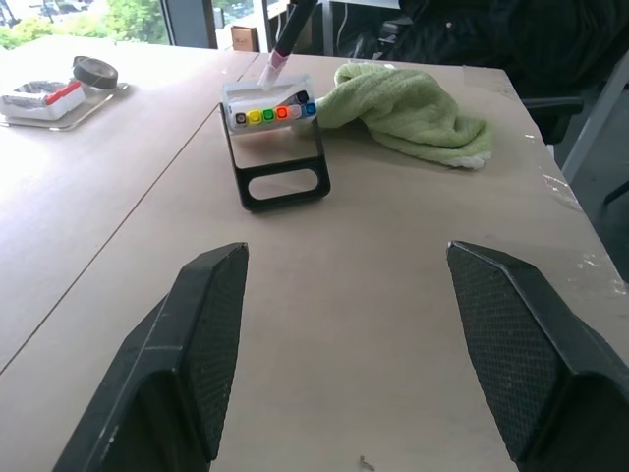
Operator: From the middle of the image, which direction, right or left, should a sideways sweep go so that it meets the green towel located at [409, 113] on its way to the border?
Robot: right
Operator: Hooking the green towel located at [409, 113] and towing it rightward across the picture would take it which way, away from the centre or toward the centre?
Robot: away from the centre
